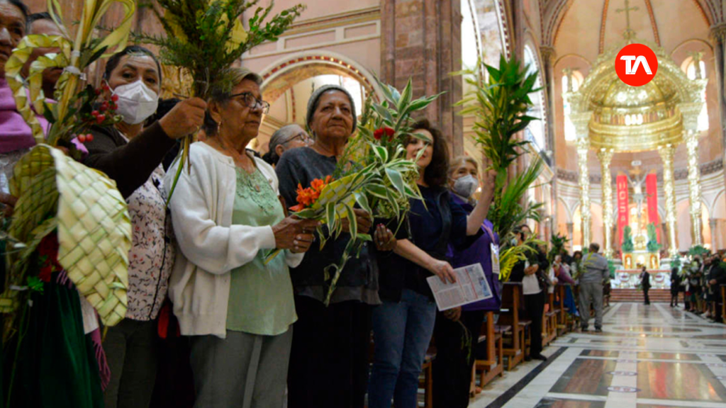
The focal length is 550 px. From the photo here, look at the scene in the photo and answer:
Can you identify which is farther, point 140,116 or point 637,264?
point 637,264

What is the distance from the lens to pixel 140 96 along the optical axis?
1514 millimetres

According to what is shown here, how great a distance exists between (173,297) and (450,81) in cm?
742

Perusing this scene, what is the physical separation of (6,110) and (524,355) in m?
5.60

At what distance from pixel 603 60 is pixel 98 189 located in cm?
2664

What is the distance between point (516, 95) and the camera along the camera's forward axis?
2283 millimetres

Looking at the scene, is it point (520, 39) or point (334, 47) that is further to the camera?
point (520, 39)

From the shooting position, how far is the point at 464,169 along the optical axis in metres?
3.37

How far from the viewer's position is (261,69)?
1030 cm

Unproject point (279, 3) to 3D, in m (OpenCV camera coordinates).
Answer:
(-1.59, -3.83, 10.54)

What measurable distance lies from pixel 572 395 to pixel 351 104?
3051 millimetres

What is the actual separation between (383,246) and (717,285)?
11906 millimetres

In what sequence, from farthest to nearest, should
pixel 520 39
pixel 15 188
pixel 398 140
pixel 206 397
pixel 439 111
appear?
pixel 520 39
pixel 439 111
pixel 398 140
pixel 206 397
pixel 15 188

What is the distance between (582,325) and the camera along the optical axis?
31.7 feet

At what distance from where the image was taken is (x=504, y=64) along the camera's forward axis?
7.30ft

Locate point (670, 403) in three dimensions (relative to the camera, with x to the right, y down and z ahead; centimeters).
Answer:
(214, 139, 383)

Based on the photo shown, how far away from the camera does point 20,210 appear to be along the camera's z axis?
975 mm

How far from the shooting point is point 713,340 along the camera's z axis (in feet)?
26.0

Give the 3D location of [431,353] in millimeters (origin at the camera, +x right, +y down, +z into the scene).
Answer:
(391, 858, 3150)

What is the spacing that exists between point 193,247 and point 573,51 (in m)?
28.0

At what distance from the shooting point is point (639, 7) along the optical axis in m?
25.4

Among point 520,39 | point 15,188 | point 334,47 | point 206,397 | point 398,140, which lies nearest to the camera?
point 15,188
